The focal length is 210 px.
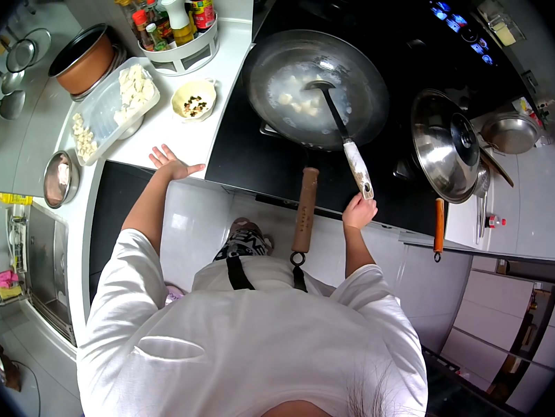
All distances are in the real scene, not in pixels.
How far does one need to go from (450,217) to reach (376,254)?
0.861m

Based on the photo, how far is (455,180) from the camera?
1.608 feet

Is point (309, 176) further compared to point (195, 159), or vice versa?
point (195, 159)

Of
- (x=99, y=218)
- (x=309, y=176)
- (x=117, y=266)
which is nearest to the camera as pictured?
(x=117, y=266)

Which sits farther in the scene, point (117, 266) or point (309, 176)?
point (309, 176)

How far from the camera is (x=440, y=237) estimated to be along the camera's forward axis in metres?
0.441

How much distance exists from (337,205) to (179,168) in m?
0.445

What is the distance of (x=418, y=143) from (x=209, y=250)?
123.0 cm

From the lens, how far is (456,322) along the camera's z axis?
1405mm

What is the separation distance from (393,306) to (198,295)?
0.299 meters

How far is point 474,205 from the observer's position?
69.6 cm

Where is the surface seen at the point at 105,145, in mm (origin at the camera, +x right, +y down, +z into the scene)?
(-450, -163, 404)

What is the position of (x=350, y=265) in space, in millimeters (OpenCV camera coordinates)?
(172, 135, 474)

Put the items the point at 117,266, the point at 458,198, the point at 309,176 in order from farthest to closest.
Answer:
the point at 458,198
the point at 309,176
the point at 117,266

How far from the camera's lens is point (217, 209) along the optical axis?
4.243 ft

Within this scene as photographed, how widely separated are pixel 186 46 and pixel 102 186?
0.552 meters

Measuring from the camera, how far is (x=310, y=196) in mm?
377

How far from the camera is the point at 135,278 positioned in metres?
0.220

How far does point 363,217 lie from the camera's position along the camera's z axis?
0.559 meters

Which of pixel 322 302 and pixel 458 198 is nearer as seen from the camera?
pixel 322 302

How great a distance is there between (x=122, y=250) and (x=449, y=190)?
0.806 metres

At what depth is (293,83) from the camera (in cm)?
48.8

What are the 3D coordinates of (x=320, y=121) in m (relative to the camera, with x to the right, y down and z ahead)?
(0.109, -0.219, 0.501)
